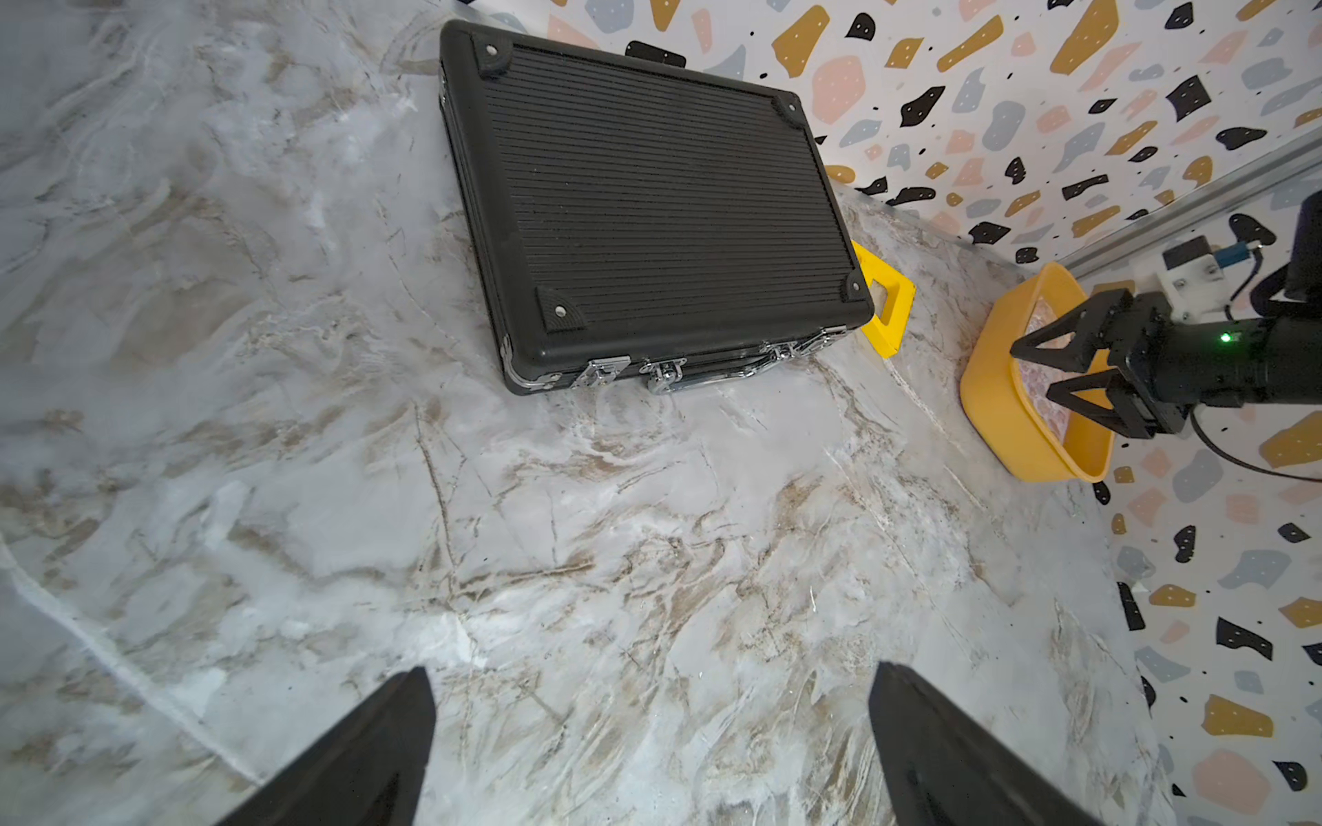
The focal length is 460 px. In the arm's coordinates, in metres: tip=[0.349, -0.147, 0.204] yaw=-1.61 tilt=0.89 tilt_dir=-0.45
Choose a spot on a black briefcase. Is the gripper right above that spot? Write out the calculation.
Black briefcase: pixel (668, 262)
Where the gripper would land: (503, 634)
Gap right in the image ≈ 0.067 m
Gap up in the image ≈ 0.201 m
Image right, in the arm's axes = (cos(yaw), sin(yaw)) = (cos(-1.61), sin(-1.61)) = (-0.039, -0.999)
Image up, in the arm's axes = (-sin(yaw), cos(yaw)) = (0.999, -0.039)
Move = gap right · image right + gap up · image up = 0.067 · (-0.039, -0.999) + 0.201 · (0.999, -0.039) = (0.198, -0.075) m
Goal = tip + move = (0.349, -0.147) + (0.198, -0.075) = (0.547, -0.222) m
Length of the move = √(0.198² + (-0.075)²) = 0.212 m
Lined up (within 0.02 m)? 0.212 ≥ 0.02, so no
